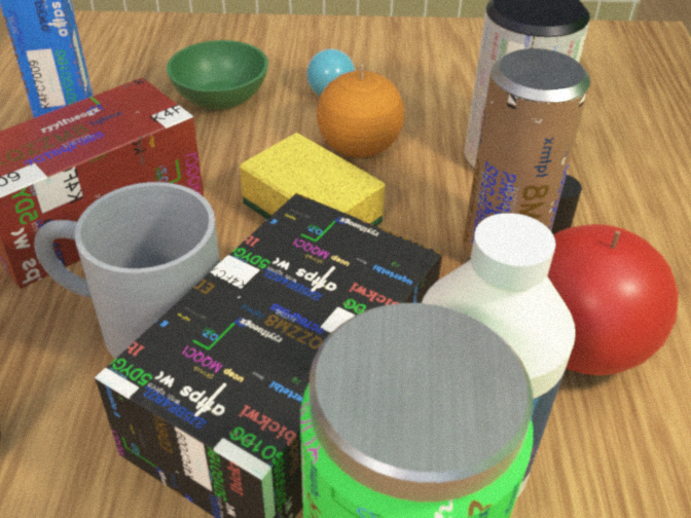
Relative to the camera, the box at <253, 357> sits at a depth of 36.5 centimetres.
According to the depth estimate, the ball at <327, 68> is 62.3 centimetres from the camera.
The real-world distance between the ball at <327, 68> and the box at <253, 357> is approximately 32.6 centimetres.
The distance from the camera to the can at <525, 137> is 42.8 centimetres.
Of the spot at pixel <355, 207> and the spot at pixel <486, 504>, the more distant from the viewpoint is the spot at pixel <355, 207>.
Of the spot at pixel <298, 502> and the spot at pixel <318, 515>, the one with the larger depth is the spot at pixel <298, 502>.
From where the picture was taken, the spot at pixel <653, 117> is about 63.9 centimetres away.
